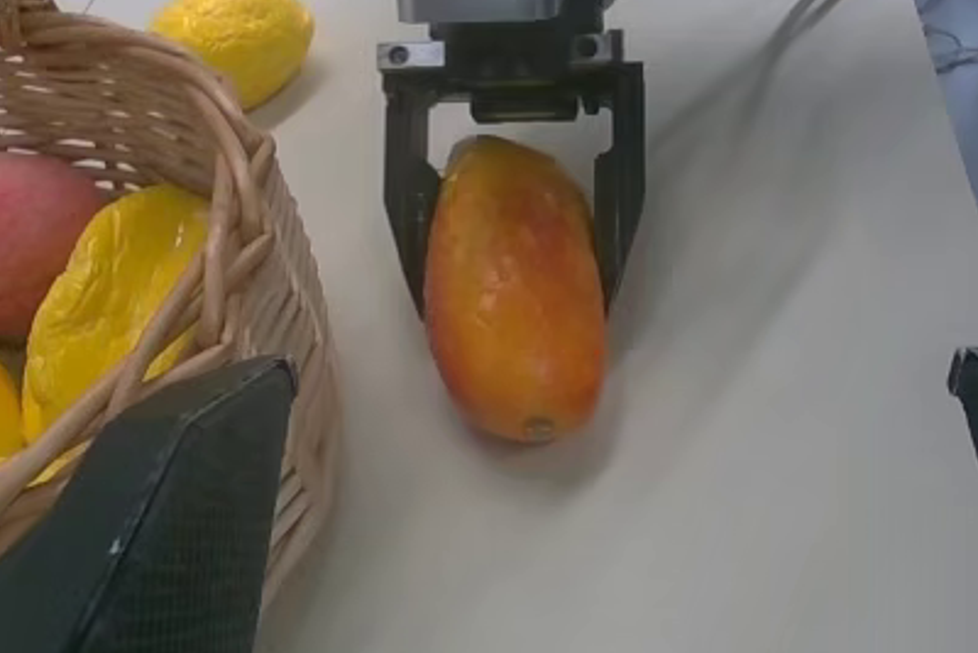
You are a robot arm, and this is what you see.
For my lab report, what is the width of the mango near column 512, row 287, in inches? 2
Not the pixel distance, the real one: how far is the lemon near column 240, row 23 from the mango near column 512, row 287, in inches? 8
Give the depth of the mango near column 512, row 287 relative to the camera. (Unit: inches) 11
